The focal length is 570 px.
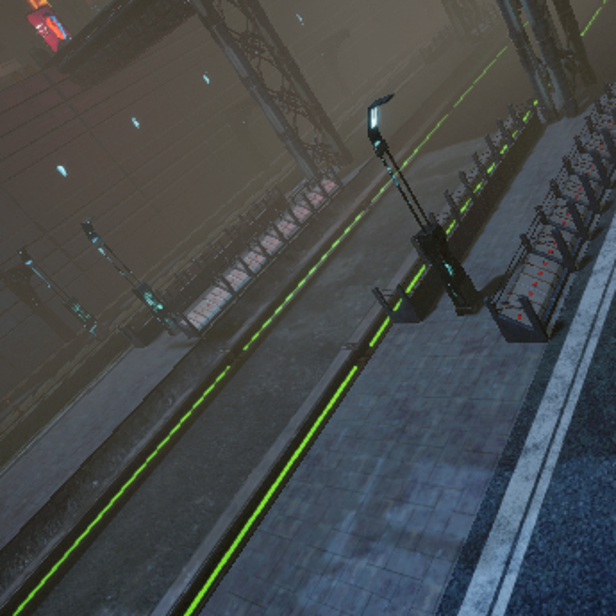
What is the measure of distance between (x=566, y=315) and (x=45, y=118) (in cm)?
3237

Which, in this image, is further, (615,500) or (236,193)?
(236,193)

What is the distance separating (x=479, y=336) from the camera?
42.7 feet

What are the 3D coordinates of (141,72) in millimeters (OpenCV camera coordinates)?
(-10156, -15090, 38466)

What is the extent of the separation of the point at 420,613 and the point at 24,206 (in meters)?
32.1

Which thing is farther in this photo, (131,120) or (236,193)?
(236,193)

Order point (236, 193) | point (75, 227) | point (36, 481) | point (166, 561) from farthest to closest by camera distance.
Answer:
1. point (236, 193)
2. point (75, 227)
3. point (36, 481)
4. point (166, 561)

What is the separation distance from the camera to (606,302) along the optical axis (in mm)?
11252

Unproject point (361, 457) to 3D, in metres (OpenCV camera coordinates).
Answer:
(1.23, 3.19, 12.31)

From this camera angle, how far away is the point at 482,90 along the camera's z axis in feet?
107

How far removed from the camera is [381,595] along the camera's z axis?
9.43 meters

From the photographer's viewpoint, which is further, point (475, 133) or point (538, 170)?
point (475, 133)

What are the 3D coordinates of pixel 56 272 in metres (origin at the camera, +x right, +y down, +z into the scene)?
(-13.50, -2.08, 34.83)

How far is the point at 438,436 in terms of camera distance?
11354mm

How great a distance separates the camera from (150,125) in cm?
3887

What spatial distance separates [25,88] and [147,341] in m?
17.8

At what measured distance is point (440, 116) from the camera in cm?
3152

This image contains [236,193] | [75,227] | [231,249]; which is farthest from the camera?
[236,193]

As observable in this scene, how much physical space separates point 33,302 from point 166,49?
18.6 meters

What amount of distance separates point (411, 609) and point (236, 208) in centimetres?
3228

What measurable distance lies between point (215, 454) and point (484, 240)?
10.4m

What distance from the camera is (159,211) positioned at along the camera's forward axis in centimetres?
3879

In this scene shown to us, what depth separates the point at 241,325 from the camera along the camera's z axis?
24012 mm
